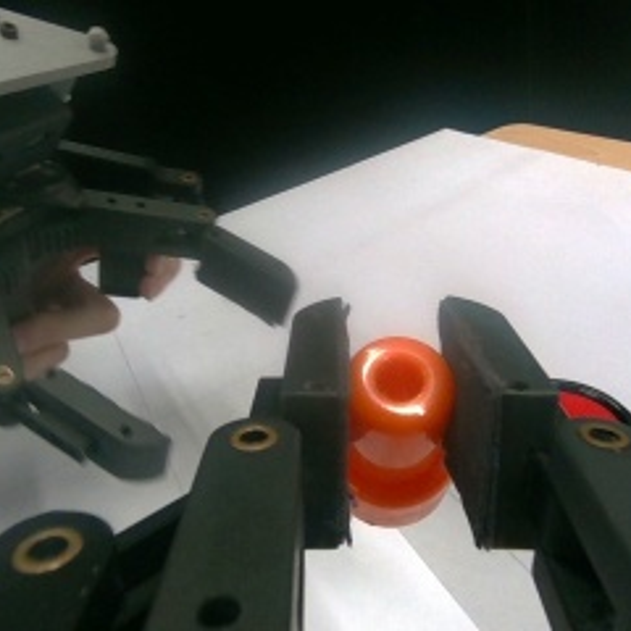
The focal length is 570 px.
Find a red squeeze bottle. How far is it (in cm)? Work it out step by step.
Location: (400, 400)
Opposite edges: (398, 524), (403, 338)
Span in pixels = √((403 − 398)² + (524 − 338)²) = 186 px
Actual span ≈ 3.1 cm
Depth = focal length × actual span ÷ span in pixels = 570 × 3.1 ÷ 186 = 9.5 cm
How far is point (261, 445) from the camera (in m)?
0.066
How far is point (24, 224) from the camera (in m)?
0.182
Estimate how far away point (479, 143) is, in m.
0.552
